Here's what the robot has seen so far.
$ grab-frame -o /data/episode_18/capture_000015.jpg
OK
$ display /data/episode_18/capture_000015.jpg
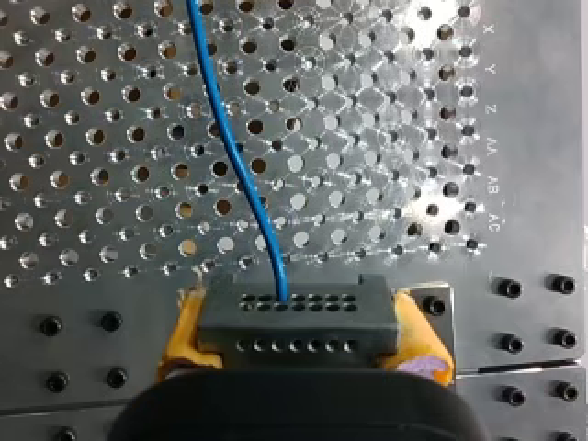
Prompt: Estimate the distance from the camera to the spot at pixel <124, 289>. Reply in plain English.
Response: Close to 0.286 meters.

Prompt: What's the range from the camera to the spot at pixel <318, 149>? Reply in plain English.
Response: Estimated at 0.287 meters.

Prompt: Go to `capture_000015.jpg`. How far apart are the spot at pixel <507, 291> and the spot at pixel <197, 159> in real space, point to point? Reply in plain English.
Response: About 0.178 meters.

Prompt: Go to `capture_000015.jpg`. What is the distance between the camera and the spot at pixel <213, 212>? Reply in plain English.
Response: The spot at pixel <213, 212> sits about 0.286 meters away.

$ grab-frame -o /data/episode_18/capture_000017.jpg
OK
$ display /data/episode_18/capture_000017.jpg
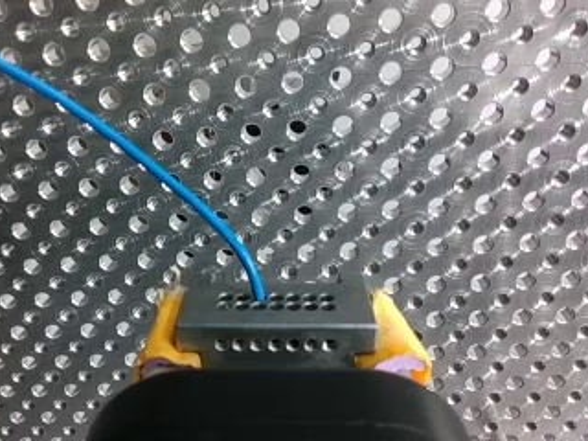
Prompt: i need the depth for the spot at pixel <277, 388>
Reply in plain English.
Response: Around 0.079 meters.

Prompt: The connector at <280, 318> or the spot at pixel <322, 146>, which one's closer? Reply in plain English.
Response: The connector at <280, 318> is in front.

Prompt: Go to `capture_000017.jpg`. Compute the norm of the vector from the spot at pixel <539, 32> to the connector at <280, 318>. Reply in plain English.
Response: About 0.173 meters apart.

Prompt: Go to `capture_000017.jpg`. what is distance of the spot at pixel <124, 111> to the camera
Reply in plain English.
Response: That's 0.242 meters.

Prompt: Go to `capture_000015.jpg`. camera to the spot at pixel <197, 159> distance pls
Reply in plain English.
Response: The camera is 0.283 meters from the spot at pixel <197, 159>.

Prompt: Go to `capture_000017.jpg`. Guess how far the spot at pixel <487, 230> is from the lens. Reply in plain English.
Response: Close to 0.256 meters.

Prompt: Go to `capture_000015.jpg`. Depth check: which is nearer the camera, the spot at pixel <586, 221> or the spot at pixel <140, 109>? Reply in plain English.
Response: The spot at pixel <140, 109> is in front.

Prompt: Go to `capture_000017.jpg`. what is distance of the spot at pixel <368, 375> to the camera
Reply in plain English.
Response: Maybe 0.082 meters.

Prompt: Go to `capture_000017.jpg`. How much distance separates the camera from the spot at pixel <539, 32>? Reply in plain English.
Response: Its depth is about 0.221 meters.

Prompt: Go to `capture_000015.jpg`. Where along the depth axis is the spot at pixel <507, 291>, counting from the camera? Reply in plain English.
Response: Its depth is about 0.295 meters.

